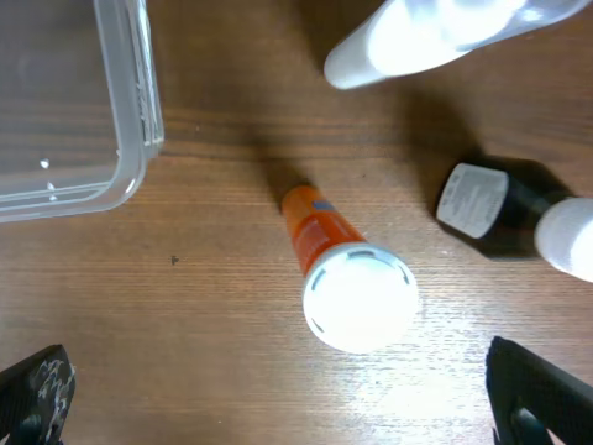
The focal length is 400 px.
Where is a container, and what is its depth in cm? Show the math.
Position in the image: (361, 286)
Endpoints: (305, 312), (365, 239)
Span in the image = sqrt((365 - 305)^2 + (312 - 239)^2) = 94 px
Actual span ≈ 2.8 cm
Distance = focal length * actual span / span in the image = 400 * 2.8 / 94 = 11.9 cm
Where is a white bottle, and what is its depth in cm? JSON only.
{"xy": [419, 32], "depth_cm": 13.6}
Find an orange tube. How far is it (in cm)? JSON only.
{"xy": [320, 229], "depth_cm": 15.2}
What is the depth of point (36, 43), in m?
0.224
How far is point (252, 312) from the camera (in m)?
0.269
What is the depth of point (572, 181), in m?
0.254
